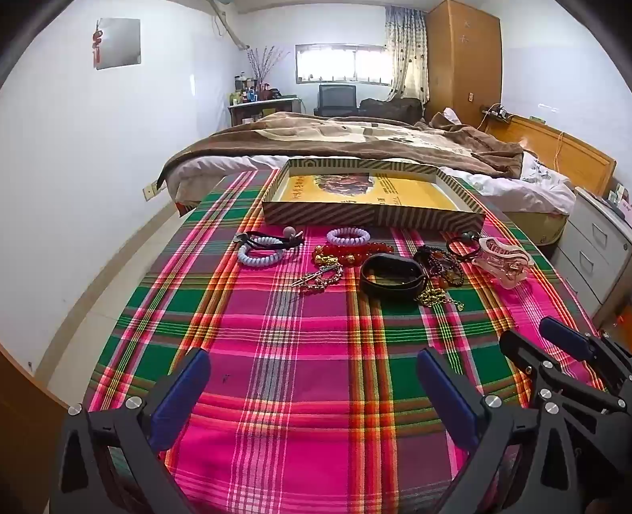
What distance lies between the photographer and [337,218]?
1.061 feet

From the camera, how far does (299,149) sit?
84.5 cm

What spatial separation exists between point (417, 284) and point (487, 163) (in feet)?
3.955

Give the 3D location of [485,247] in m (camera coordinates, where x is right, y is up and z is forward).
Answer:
(0.191, 0.015, 0.232)

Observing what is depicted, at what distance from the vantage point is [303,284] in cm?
23.8

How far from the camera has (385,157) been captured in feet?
2.729

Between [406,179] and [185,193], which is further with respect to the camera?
[185,193]

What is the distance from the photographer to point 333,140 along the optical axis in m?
1.042

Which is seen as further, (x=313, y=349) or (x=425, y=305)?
(x=425, y=305)

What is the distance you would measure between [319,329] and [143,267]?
1.306 m

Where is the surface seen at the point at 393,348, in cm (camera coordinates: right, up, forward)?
(6.1, -7.2, 17.8)

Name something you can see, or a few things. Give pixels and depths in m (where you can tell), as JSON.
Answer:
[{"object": "empty striped tray", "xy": [373, 215], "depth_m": 0.315}, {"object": "bracelets", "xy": [341, 253]}]

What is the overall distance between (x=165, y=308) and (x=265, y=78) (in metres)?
3.141

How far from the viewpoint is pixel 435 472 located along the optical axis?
95 millimetres

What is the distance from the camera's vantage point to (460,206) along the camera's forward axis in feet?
1.249

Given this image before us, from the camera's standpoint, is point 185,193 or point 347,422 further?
point 185,193

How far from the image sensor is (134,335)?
184 mm

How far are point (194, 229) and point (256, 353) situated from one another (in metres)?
0.242
